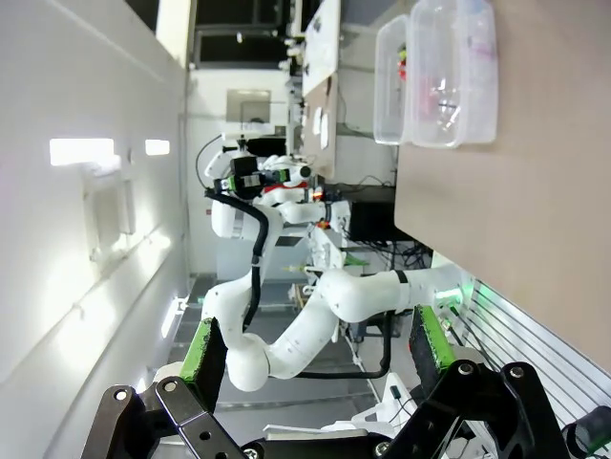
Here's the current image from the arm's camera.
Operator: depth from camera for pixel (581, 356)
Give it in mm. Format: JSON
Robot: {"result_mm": 480}
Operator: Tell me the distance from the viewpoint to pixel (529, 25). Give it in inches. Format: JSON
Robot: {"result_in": 16.8}
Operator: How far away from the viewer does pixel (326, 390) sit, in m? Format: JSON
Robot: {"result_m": 4.193}
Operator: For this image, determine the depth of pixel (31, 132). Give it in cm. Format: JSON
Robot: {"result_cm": 187.1}
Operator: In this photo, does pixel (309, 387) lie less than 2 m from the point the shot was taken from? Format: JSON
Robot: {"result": false}
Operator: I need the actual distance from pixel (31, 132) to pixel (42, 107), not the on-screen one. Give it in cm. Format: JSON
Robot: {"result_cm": 24.3}
